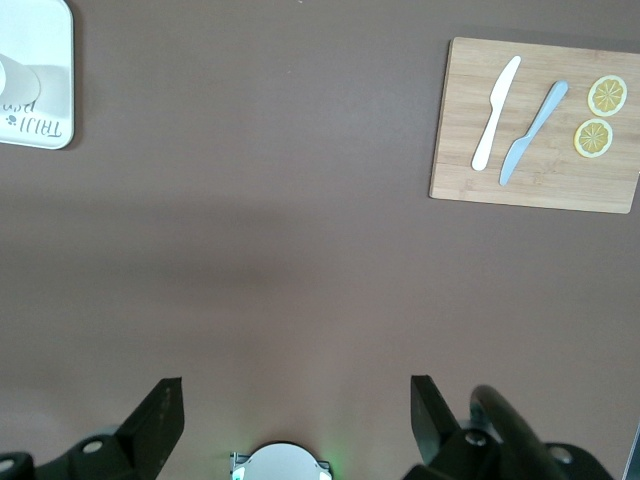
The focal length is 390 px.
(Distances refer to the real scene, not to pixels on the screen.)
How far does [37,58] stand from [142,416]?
0.668m

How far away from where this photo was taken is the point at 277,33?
573mm

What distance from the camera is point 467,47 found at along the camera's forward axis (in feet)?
1.891

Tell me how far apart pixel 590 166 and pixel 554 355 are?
1.108 ft

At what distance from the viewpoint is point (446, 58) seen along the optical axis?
585mm

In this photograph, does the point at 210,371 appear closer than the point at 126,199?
No

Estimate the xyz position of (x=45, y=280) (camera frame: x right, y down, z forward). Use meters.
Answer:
(-0.470, 0.066, 0.651)

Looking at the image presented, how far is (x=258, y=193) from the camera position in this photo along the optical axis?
625 millimetres

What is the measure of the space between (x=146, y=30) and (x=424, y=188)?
48.7 cm

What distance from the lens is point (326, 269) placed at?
65.4 cm

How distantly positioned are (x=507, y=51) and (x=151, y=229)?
0.623m

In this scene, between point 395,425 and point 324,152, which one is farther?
point 395,425

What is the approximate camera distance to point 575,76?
1.931 feet

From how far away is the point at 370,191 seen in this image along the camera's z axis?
2.055ft

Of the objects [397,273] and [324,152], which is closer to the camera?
[324,152]

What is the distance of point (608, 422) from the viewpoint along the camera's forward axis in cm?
72.9

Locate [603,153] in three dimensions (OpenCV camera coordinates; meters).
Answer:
(0.450, -0.141, 0.614)
